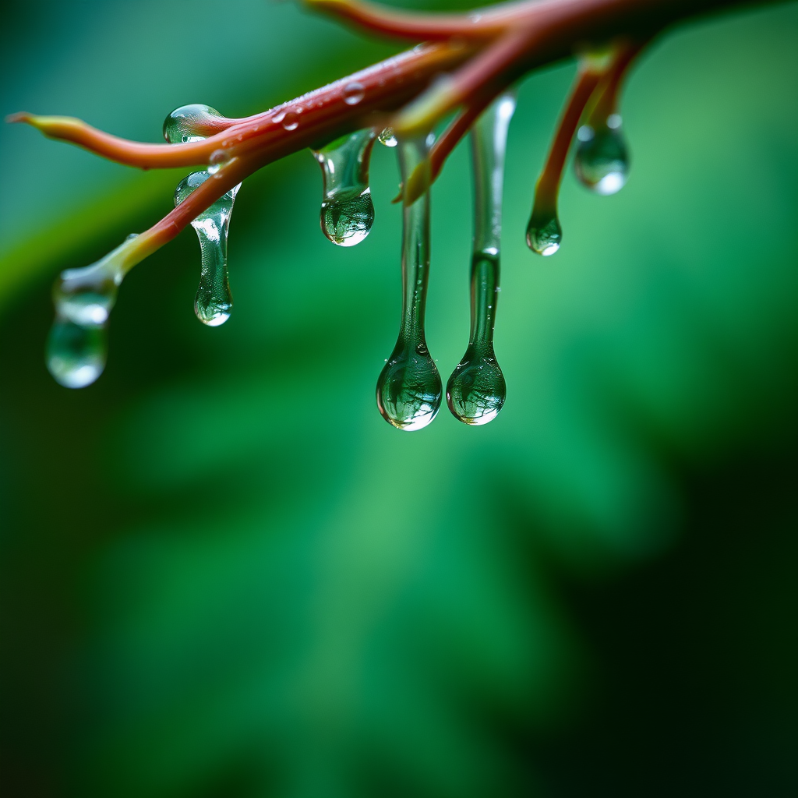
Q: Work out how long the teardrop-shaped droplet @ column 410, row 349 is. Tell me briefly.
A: Estimated 1.7 cm.
